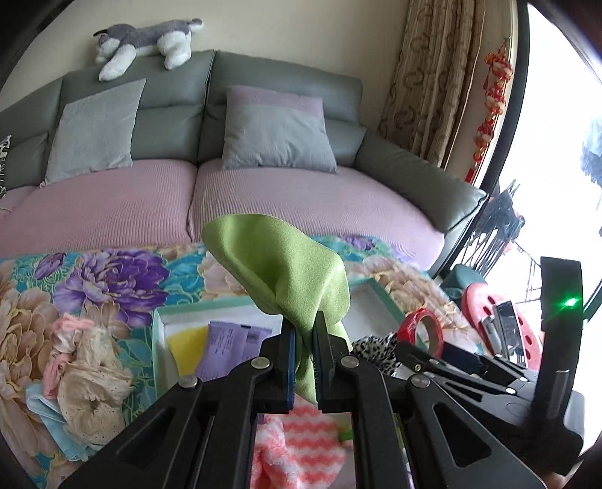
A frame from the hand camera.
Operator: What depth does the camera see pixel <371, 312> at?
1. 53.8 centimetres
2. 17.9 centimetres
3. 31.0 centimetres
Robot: 3
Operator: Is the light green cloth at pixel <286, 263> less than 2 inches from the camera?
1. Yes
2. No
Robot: 2
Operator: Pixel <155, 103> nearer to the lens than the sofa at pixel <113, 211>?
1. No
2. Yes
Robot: 1
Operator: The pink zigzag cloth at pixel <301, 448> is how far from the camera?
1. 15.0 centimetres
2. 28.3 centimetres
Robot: 1
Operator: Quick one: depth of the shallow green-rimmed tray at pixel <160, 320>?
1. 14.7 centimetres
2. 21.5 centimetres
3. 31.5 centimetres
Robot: 2
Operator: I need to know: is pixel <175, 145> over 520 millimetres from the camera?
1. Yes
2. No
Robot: 1
